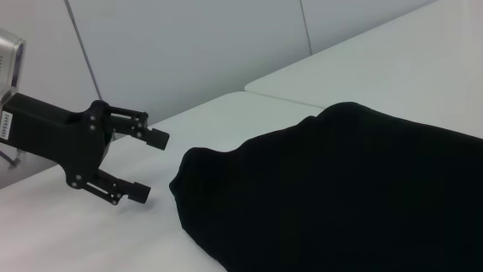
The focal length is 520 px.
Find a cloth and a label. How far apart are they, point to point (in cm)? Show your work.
Cloth: at (357, 198), depth: about 44.8 cm
Label: at (7, 116), depth: about 48.4 cm
Offset across the image: about 32.5 cm
Depth offset = 48.4 - 44.8 = 3.6 cm
Distance = sqrt(offset across the image^2 + depth offset^2) = sqrt(32.5^2 + 3.6^2) = 32.7 cm
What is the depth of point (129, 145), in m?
0.737
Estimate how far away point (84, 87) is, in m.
0.812
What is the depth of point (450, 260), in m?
0.347
